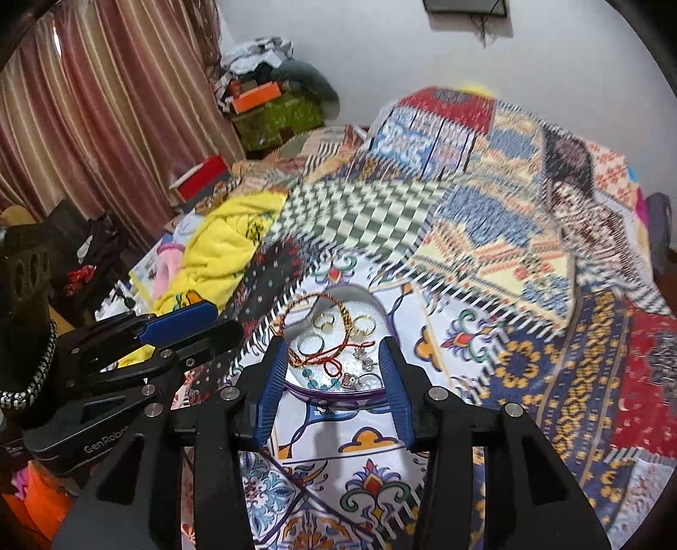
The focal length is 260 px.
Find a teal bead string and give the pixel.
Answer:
(312, 383)

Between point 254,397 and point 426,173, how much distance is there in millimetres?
506

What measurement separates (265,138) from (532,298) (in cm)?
162.8

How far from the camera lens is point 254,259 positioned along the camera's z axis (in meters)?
0.37

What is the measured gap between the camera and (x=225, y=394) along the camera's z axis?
77mm

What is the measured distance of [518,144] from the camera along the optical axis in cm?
41.2

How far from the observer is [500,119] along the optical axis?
453mm

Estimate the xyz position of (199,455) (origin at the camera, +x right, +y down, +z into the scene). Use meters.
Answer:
(-0.034, 0.045, 0.050)

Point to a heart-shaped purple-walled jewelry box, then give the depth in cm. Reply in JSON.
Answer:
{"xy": [339, 396], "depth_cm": 16.1}

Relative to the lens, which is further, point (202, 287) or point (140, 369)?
point (202, 287)

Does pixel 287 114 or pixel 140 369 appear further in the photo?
pixel 287 114

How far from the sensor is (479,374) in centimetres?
17.7

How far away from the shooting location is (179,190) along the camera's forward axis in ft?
3.17

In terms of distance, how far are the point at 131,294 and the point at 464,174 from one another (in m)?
1.02

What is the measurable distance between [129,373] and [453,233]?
282 mm

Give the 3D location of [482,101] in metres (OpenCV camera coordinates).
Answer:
(0.399, -0.468, 0.478)

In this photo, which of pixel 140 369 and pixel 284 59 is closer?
pixel 140 369

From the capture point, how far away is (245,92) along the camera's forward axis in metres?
1.15

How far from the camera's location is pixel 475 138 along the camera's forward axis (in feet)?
1.52
